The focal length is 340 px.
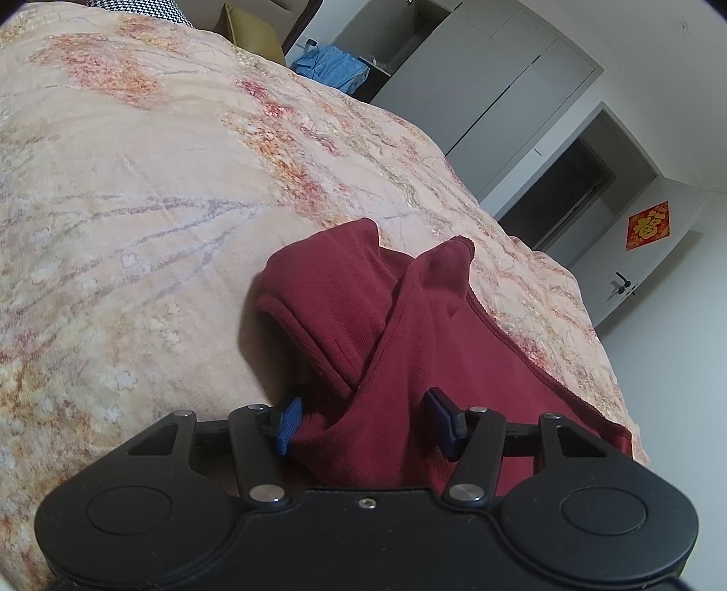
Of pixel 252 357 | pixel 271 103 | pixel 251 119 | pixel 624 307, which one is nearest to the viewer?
pixel 252 357

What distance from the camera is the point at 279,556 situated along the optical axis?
44 mm

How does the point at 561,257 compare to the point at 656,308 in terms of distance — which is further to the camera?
the point at 561,257

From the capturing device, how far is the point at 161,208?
0.149 meters

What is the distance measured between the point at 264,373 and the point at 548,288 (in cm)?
108.8

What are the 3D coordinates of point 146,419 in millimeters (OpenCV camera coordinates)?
(-75, 36, 93)

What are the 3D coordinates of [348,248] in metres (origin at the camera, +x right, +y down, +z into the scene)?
(-0.012, -0.039, 0.203)

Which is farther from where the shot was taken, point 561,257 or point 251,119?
point 561,257

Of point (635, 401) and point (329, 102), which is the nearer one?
point (329, 102)

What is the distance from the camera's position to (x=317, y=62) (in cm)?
206.4

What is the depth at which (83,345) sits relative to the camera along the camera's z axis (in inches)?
3.56

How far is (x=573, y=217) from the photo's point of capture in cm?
360.4

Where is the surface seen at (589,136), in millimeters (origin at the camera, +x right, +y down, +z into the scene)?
(2533, -2011, 2860)

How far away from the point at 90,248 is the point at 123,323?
0.142 feet

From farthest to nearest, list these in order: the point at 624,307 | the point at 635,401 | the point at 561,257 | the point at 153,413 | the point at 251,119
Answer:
the point at 561,257, the point at 624,307, the point at 635,401, the point at 251,119, the point at 153,413

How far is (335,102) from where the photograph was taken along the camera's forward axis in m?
1.027

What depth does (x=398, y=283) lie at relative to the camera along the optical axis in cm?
22.0

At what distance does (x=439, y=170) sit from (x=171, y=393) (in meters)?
1.506

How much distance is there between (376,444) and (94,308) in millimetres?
123

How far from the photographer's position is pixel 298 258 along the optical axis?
0.525 feet

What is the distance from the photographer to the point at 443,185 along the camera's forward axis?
1.169 m

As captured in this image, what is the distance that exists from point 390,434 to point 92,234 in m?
0.159

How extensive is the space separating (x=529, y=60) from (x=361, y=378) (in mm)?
3198
